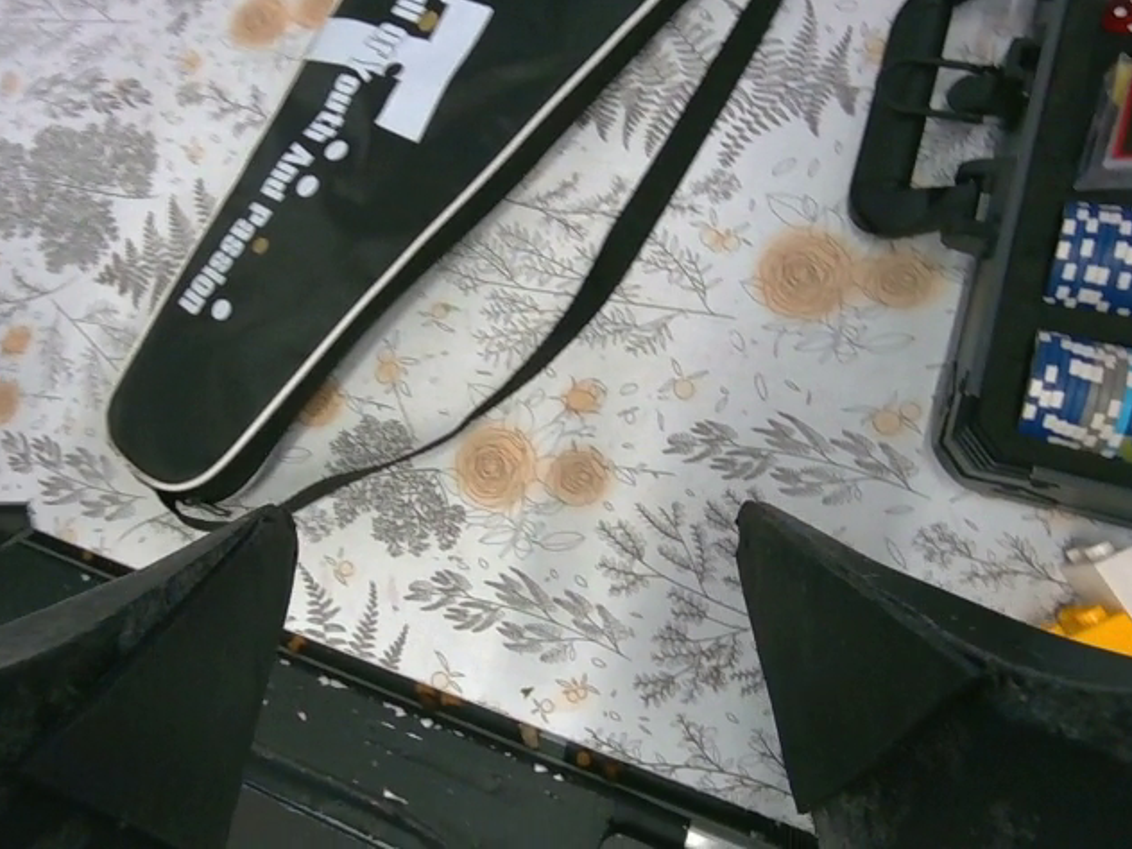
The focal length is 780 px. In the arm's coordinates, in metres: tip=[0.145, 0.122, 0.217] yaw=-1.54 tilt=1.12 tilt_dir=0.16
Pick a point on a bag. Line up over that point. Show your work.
Bag: pixel (391, 158)
Spot straight below the gripper: (640, 571)
Offset right in the picture: about -0.112 m
Offset up in the picture: about 0.206 m
Picture right, in the arm's axes = (cos(yaw), sin(yaw)) = (cos(-1.54), sin(-1.54)) = (0.031, -1.000)
Picture up, in the arm's axes = (-sin(yaw), cos(yaw)) = (1.000, 0.031)
Move = offset right * picture right + offset up * picture up = -0.112 * (0.031, -1.000) + 0.206 * (1.000, 0.031) = (0.203, 0.118) m
New position = tip + move = (0.145, 0.122) + (0.203, 0.118) = (0.348, 0.240) m
Distance to move = sqrt(0.203^2 + 0.118^2) = 0.235 m
Lined up already (within 0.02 m)? 0.235 >= 0.02, so no
